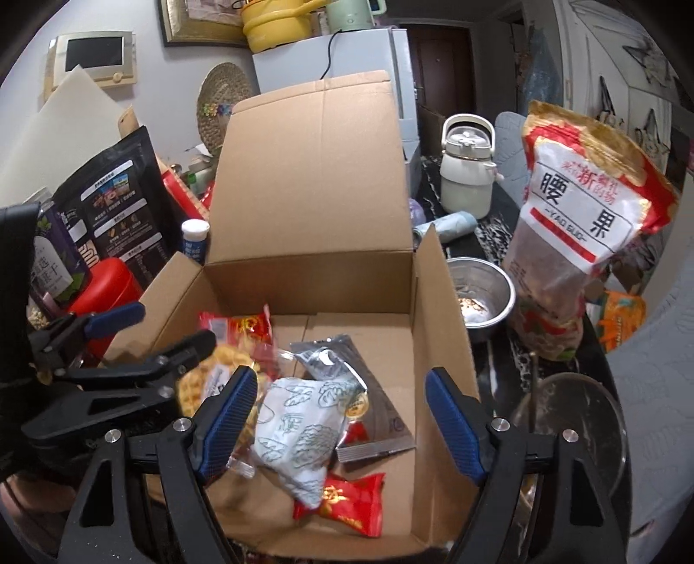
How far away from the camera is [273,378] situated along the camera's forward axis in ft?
0.81

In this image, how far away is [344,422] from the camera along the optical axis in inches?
7.08

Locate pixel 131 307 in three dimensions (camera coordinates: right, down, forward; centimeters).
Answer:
(-17.0, 0.9, 16.6)

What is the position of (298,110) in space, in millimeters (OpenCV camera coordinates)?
(-54, -232, 273)

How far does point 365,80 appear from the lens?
258 mm

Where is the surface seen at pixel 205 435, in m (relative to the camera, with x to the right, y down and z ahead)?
(-0.043, 0.044, 0.068)

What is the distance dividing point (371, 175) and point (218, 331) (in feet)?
0.76

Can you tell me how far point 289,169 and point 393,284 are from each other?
0.17m

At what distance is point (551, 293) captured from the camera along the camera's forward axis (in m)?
0.18

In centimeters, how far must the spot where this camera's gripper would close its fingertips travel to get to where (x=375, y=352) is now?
14.4

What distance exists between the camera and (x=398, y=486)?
6.66 inches

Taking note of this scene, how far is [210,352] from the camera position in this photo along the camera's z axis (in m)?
0.15

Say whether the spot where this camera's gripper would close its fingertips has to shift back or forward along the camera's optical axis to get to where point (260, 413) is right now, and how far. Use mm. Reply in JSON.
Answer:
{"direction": "forward", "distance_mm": 66}

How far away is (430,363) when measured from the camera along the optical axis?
160 mm

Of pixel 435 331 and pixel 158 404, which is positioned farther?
pixel 435 331

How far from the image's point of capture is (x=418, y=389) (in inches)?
8.44

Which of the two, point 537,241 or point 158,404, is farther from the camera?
point 537,241

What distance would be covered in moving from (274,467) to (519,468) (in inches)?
6.41

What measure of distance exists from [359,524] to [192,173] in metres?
0.67

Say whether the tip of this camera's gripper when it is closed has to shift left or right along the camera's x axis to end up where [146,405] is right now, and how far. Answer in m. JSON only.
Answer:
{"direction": "left", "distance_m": 0.080}

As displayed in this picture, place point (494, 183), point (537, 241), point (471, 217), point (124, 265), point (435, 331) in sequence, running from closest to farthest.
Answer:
point (435, 331) < point (537, 241) < point (124, 265) < point (471, 217) < point (494, 183)

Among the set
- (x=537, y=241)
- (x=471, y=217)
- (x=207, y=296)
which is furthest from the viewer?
(x=471, y=217)

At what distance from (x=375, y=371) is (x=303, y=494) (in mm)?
136

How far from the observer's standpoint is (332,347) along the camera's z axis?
23.1cm

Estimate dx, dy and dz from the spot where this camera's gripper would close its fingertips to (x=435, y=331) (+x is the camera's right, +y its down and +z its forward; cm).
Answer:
(5.9, -1.4, 3.2)

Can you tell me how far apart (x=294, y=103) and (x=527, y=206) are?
298mm
